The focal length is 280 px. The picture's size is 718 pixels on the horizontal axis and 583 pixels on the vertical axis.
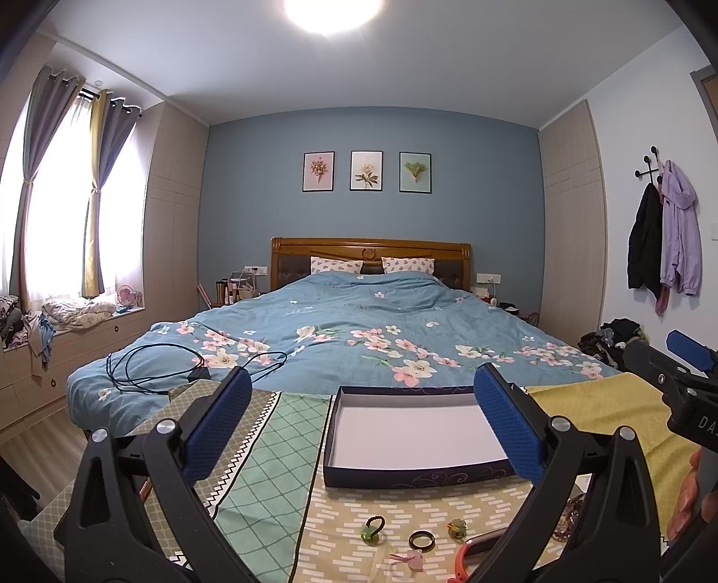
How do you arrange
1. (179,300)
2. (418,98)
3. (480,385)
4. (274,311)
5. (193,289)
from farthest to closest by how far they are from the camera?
(193,289) → (179,300) → (418,98) → (274,311) → (480,385)

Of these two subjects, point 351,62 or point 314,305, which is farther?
point 351,62

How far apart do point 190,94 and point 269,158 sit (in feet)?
3.60

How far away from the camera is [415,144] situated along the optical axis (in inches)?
91.26

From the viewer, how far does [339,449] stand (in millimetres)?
296

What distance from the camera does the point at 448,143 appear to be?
2291 millimetres

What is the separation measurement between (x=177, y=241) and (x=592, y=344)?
3.50 m

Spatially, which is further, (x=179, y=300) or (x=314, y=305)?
(x=179, y=300)

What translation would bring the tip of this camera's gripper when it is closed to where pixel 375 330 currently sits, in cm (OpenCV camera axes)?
(4.8, 11.2, 85.2)

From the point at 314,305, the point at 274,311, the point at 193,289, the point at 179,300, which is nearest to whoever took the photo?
the point at 274,311

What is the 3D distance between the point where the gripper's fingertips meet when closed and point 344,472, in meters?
0.17

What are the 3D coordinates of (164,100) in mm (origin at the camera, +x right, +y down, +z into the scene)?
(-1822, -1734, 1581)

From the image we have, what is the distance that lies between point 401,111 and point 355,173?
0.82m

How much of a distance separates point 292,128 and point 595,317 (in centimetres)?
318.7

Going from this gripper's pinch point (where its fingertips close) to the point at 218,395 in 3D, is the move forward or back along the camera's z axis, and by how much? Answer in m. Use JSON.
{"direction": "back", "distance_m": 0.048}

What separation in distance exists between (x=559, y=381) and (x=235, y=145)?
10.415ft

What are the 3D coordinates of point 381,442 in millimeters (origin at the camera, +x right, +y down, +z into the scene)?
(24, 195, 313)

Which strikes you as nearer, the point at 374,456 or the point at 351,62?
the point at 374,456

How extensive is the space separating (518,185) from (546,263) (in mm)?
823

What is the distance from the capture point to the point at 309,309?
1.25 m

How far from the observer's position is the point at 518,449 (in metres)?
0.07

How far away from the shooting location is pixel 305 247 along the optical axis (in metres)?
2.41

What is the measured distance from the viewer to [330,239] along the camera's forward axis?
2.42 meters

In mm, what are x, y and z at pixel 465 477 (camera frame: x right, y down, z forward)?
(108, 198, 226)

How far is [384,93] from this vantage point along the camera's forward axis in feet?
6.74

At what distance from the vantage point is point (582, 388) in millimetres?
383

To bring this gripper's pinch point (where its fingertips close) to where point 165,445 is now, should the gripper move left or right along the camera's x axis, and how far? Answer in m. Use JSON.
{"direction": "left", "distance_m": 0.053}
